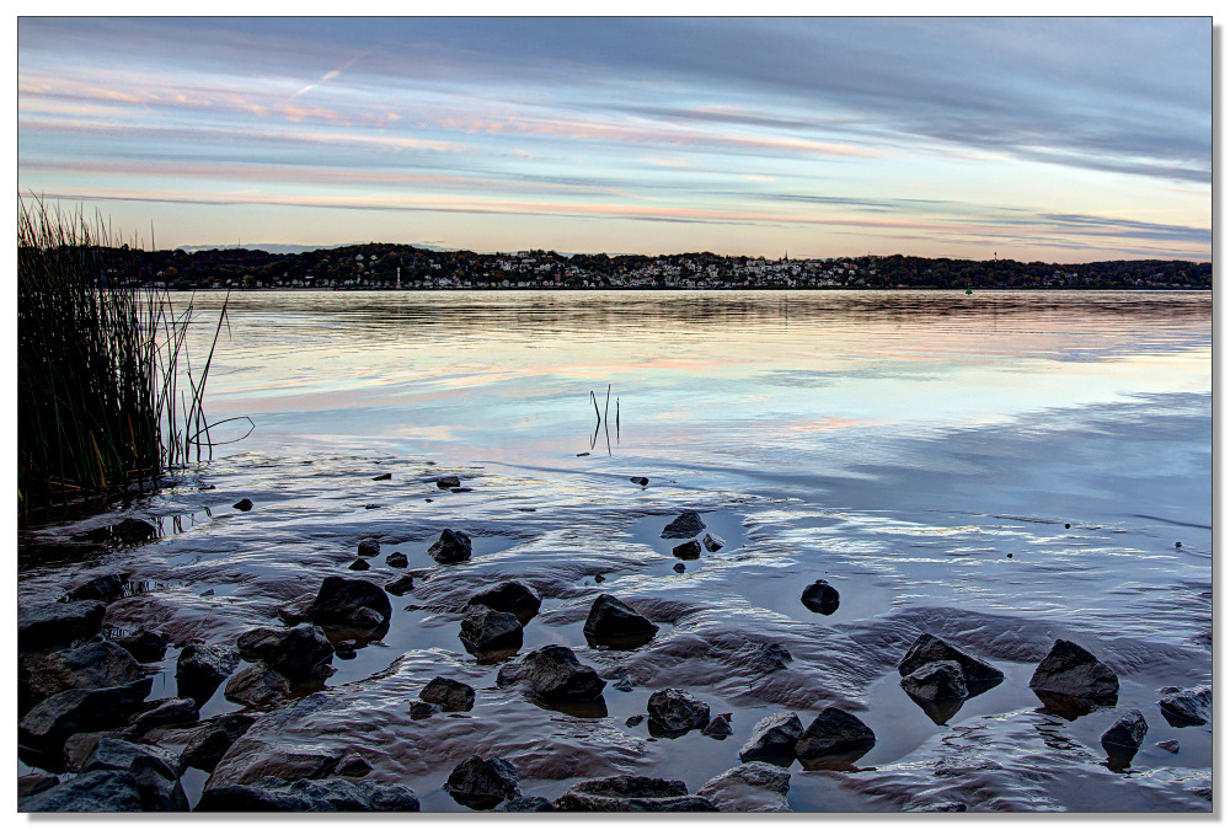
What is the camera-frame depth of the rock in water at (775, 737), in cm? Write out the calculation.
Edge pixels: (738, 753), (795, 753)
Physical span parallel to the image plane ≈ 24.6 cm
Span in pixels = 795 − 738 = 57 px
Focal length ≈ 890 px
Distance = focal length × physical span / span in pixels = 890 × 24.6 / 57 = 384.1 cm
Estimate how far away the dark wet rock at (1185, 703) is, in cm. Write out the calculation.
Edge pixels: (1158, 705), (1211, 705)
Physical span parallel to the image plane ≈ 24.5 cm
Span in pixels = 1211 − 1158 = 53 px
Distance = focal length × physical span / span in pixels = 890 × 24.5 / 53 = 411.4 cm
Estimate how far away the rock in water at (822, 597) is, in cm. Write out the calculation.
Edge pixels: (807, 585), (834, 612)
Physical span parallel to the image plane ≈ 23.6 cm
Span in pixels = √((834 − 807)² + (612 − 585)²) = 38 px
Distance = focal length × physical span / span in pixels = 890 × 23.6 / 38 = 552.7 cm
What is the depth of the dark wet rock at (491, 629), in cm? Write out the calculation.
Edge pixels: (458, 633), (523, 633)
Physical span parallel to the image plane ≈ 36.3 cm
Span in pixels = 523 − 458 = 65 px
Distance = focal length × physical span / span in pixels = 890 × 36.3 / 65 = 497.0 cm
